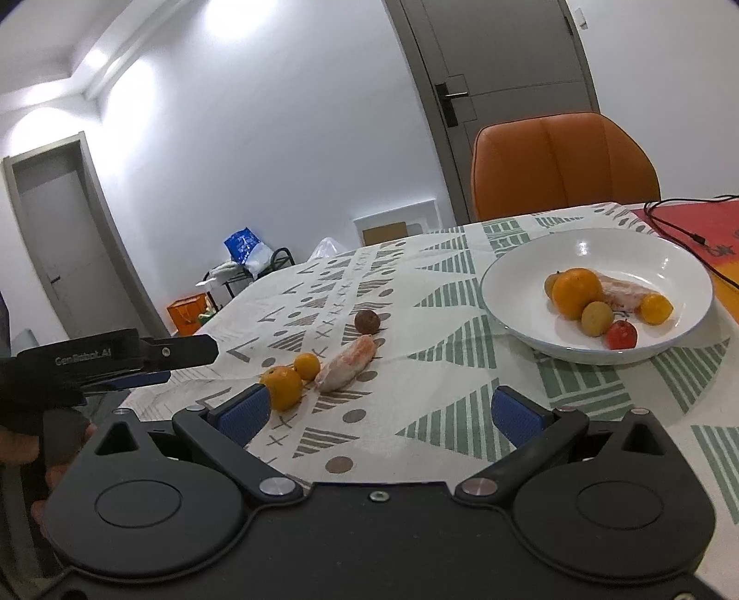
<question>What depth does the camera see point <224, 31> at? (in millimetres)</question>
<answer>1417 millimetres, roughly.</answer>
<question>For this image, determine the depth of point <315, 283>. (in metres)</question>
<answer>It's 0.531 metres away.</answer>
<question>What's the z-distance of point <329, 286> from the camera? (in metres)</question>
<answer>Depth: 0.499 metres.</answer>
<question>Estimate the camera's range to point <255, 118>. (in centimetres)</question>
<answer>168.7 centimetres, roughly.</answer>
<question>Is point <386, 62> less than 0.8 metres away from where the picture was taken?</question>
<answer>no</answer>
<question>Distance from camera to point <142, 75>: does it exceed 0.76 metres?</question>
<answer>yes</answer>
